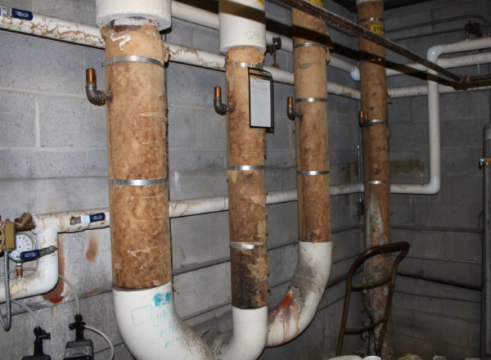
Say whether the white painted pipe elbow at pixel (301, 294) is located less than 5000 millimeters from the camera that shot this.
Yes.
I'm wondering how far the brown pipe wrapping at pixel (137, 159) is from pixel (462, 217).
249.1 centimeters.
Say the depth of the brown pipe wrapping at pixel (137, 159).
201.7 centimeters.
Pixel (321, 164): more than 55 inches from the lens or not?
Yes.
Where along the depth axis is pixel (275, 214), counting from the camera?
308.6 centimeters.
